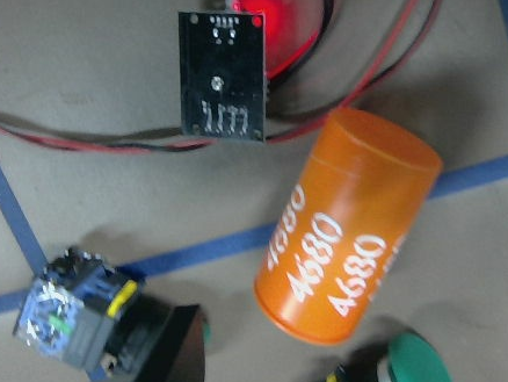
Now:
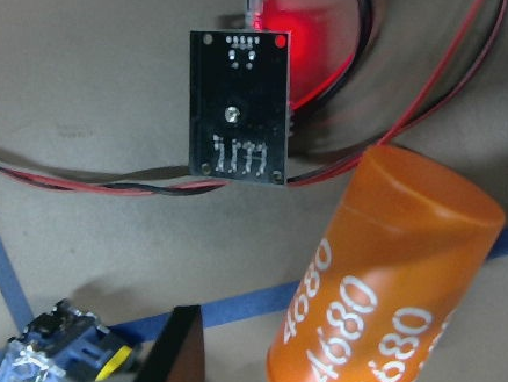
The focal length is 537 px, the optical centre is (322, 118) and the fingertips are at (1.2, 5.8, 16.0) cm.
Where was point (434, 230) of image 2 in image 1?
[386, 175]
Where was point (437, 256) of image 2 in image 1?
[389, 195]
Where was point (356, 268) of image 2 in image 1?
[325, 207]
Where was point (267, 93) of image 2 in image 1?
[247, 65]
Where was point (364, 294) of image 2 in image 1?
[332, 227]
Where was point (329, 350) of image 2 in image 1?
[306, 272]
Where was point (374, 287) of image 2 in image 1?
[339, 221]
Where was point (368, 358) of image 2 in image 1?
[336, 276]
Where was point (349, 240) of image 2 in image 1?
[318, 185]
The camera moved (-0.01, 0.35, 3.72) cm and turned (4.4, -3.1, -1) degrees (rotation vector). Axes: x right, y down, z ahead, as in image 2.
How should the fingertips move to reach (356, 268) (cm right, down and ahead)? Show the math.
In image 1: (325, 207)
Lens distortion: small
With the camera's turn undone = (325, 207) rotated by (-4.4, 3.1, 1) degrees = (352, 250)
Disparity in y = 250 - 268 = -18 px
Pixels from centre = 250 - 118 = 132 px
Depth = (focal length * move down - pixels from centre * move ahead) / disparity = (537 * 0.35 - 132 * 3.72) / (-18) = (187.95 - 491.04) / (-18) = -303.09 / (-18) = 16.8 cm
Right of the camera = (x - centre x) * depth / focal length = (356 - 322) * 16.8 / 537 = 1.1 cm
Down from the camera = (y - centre y) * depth / focal length = (268 - 118) * 16.8 / 537 = 4.7 cm
From the fingertips = (right, down, depth) - fingertips = (1.1, 4.7, 16.8) - (1.2, 5.8, 16.0) = (-0.1, -1.1, 0.8) cm
Between the fingers? maybe
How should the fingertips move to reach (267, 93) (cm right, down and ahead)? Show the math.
In image 1: (247, 65)
Lens distortion: small
With the camera's turn undone = (247, 65) rotated by (-4.4, 3.1, 1) degrees = (277, 106)
Disparity in y = 106 - 93 = 13 px
Pixels from centre = 106 - 118 = -12 px
Depth = (focal length * move down - pixels from centre * move ahead) / disparity = (537 * 0.35 - (-12) * 3.72) / 13 = (187.95 - (-44.64)) / 13 = 232.59 / 13 = 17.9 cm
Right of the camera = (x - centre x) * depth / focal length = (267 - 322) * 17.9 / 537 = -1.8 cm
Down from the camera = (y - centre y) * depth / focal length = (93 - 118) * 17.9 / 537 = -0.8 cm
From the fingertips = (right, down, depth) - fingertips = (-1.8, -0.8, 17.9) - (1.2, 5.8, 16.0) = (-3.0, -6.6, 1.9) cm
Between the fingers? no
